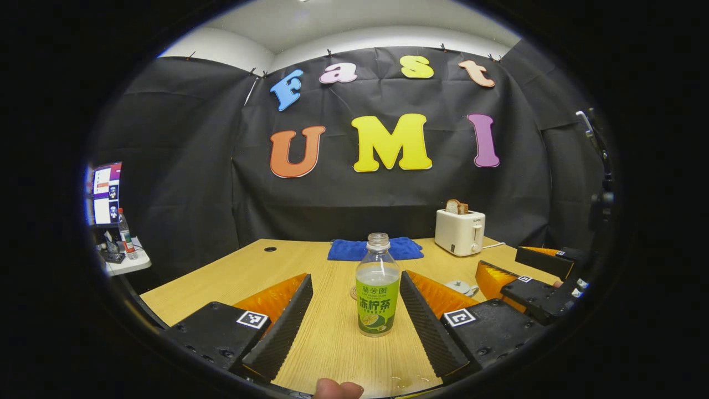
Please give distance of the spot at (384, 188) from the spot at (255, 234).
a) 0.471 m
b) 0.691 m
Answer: b
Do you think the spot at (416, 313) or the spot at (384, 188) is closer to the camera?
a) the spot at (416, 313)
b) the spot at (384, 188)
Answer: a
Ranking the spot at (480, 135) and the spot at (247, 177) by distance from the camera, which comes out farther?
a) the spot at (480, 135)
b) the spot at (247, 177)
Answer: b
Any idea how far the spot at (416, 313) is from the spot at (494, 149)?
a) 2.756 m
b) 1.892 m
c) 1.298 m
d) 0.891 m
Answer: d
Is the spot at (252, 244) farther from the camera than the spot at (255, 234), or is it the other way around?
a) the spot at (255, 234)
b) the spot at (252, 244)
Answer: a
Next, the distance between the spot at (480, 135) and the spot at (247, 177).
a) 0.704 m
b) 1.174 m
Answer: b
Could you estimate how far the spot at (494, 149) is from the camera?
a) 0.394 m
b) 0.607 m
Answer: b
